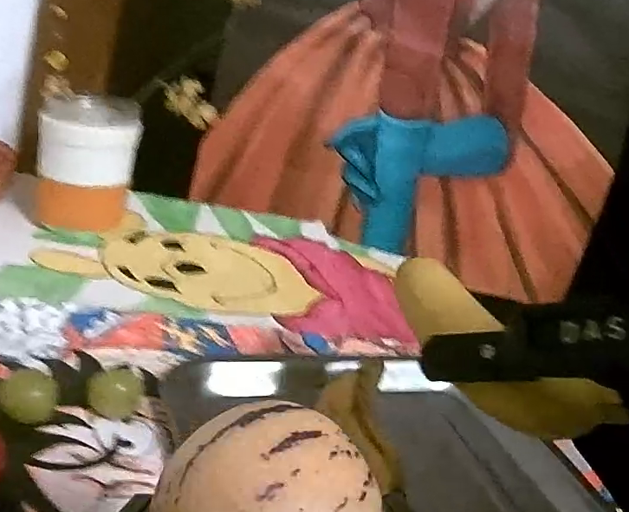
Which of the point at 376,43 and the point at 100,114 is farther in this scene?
the point at 376,43

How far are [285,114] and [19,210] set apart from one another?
0.387 meters

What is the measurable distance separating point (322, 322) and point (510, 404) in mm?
230

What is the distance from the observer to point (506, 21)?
2.634ft

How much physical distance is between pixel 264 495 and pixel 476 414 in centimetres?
28.2

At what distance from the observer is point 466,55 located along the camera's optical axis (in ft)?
2.664

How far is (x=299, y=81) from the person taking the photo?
0.795 meters

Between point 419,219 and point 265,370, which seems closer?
point 265,370

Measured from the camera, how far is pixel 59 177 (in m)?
0.474

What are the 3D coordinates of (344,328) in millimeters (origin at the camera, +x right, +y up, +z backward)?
(21, -51, -454)

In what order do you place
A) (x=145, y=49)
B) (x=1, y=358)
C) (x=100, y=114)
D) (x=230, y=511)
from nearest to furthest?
(x=230, y=511) → (x=1, y=358) → (x=100, y=114) → (x=145, y=49)

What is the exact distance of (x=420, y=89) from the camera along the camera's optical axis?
82.0 centimetres

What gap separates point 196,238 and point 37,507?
1.128 ft

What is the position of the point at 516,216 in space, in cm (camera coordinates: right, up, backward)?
(29.3, 6.3, -90.4)

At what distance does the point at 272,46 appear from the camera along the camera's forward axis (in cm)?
77.6

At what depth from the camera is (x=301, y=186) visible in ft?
2.771

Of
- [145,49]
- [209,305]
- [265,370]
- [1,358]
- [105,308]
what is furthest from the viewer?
[145,49]

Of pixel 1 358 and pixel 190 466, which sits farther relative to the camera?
pixel 1 358

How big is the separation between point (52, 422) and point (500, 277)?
77.6 centimetres

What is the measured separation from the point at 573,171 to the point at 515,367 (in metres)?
0.784

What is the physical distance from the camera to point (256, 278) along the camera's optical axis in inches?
19.68

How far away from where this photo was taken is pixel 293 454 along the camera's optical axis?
11.6 cm

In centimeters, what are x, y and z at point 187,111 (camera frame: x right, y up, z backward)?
(-9.3, 10.9, -46.7)
